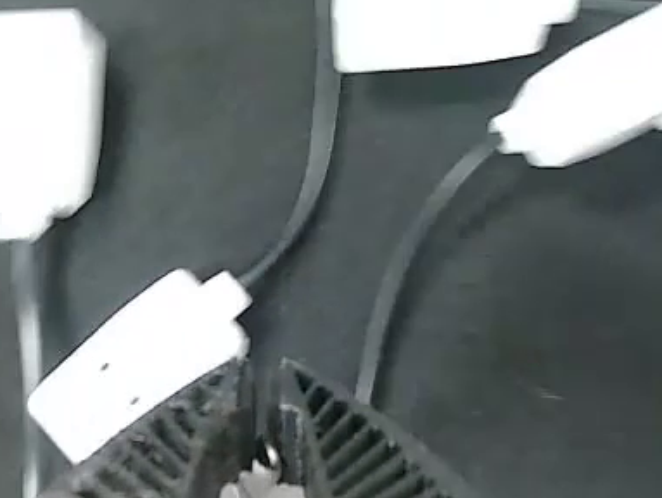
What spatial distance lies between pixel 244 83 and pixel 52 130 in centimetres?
5.5

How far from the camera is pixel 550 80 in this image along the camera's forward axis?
193 mm

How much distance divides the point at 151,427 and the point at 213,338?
86 mm

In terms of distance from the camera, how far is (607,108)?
19.1 centimetres

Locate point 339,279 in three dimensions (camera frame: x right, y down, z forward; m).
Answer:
(0.002, 0.008, 0.214)

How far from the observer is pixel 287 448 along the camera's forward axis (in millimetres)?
122

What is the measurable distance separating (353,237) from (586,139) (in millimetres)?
64

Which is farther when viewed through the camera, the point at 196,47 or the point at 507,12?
the point at 196,47

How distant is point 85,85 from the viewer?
0.216 m

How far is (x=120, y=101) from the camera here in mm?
228

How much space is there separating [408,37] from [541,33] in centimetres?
4.3

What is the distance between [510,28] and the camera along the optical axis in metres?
0.199

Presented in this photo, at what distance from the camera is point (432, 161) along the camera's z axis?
0.217 m

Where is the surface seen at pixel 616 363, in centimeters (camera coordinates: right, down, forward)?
(7.4, 3.0, 20.5)

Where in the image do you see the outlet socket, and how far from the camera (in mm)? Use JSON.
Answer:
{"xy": [139, 365], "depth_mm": 195}

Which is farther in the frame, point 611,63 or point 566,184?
point 566,184

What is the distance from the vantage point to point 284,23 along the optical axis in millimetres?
227
